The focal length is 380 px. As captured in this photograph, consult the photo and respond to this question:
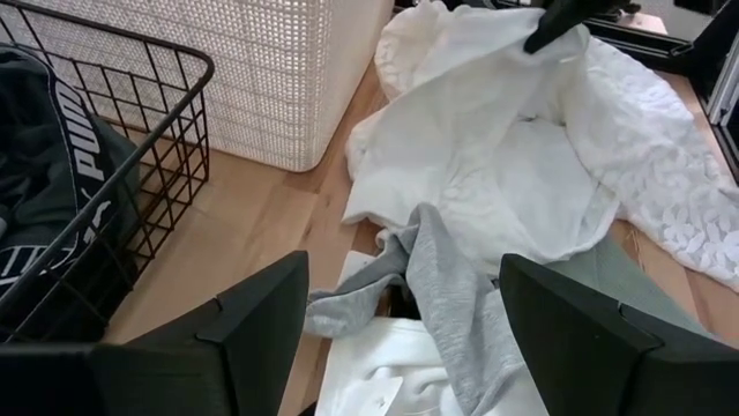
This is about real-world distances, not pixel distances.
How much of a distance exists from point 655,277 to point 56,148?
48.1 centimetres

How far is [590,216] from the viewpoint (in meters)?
0.357

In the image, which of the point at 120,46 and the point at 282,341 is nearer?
the point at 282,341

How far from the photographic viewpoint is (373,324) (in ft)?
0.822

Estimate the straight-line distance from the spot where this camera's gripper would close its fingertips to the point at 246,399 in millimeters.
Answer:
56

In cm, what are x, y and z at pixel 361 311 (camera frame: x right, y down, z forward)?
(-0.7, 6.5, 24.2)

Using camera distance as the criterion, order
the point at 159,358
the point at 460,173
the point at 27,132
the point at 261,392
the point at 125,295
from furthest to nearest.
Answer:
the point at 460,173
the point at 125,295
the point at 27,132
the point at 261,392
the point at 159,358

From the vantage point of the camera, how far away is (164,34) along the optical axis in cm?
26.8

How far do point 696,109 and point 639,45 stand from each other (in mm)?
141

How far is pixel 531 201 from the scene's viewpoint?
337 millimetres

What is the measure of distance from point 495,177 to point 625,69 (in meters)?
0.249

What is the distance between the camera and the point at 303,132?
1.049 ft

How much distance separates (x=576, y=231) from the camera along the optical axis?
34.2 centimetres

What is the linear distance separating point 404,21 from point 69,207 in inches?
13.94

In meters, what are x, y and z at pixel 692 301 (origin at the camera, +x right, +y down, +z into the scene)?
(0.288, 0.081, 0.333)

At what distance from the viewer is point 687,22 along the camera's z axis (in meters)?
0.615

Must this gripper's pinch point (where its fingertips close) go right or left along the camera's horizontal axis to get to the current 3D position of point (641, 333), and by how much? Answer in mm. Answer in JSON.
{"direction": "right", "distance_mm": 35}

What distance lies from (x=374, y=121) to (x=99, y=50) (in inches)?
9.59

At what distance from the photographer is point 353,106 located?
438mm

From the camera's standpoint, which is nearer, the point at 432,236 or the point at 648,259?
the point at 432,236

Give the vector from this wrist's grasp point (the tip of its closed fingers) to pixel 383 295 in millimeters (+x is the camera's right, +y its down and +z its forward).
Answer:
(-1, 45, 176)

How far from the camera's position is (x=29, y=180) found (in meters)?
0.225

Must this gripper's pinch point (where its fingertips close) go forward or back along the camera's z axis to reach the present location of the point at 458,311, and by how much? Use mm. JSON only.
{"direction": "forward", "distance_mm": 101}

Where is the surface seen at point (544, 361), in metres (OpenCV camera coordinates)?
(0.039, 0.034, 0.084)

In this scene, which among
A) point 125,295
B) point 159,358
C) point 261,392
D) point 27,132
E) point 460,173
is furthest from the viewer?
point 460,173

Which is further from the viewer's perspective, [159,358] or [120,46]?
[120,46]

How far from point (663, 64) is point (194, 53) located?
649mm
